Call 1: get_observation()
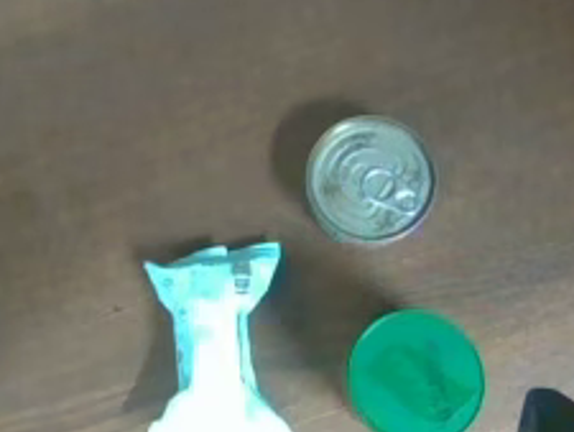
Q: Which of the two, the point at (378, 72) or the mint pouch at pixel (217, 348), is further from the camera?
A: the point at (378, 72)
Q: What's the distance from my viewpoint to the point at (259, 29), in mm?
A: about 552 mm
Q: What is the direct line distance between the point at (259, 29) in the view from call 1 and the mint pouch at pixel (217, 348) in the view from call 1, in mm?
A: about 215 mm
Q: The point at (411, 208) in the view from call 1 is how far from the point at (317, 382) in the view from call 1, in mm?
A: about 117 mm
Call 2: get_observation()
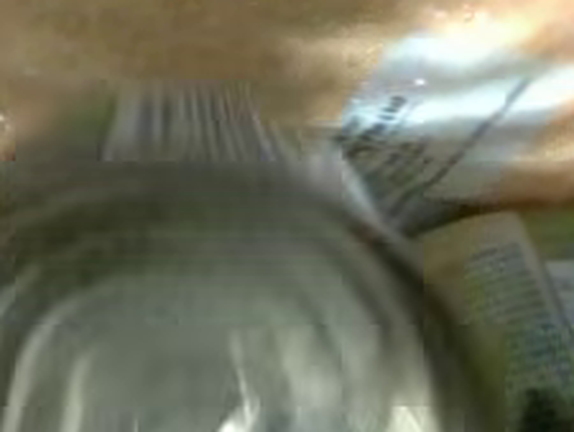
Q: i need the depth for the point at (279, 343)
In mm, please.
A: about 77 mm
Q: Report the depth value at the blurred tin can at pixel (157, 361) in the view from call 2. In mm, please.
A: about 75 mm
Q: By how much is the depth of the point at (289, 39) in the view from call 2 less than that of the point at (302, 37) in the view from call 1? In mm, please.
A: 416 mm
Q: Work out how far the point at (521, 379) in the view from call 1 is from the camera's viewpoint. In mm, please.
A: about 509 mm
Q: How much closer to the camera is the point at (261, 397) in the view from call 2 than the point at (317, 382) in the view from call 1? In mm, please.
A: 433 mm
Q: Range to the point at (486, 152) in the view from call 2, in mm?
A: about 148 mm
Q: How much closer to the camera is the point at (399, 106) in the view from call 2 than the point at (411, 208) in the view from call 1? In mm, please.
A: 356 mm
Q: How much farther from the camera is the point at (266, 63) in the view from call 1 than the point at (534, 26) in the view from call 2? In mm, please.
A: 414 mm
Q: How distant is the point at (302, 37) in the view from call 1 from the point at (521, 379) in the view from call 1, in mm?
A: about 247 mm
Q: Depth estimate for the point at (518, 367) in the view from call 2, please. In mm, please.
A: about 139 mm
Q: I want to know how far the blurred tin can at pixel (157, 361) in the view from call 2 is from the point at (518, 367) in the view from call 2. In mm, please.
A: about 80 mm
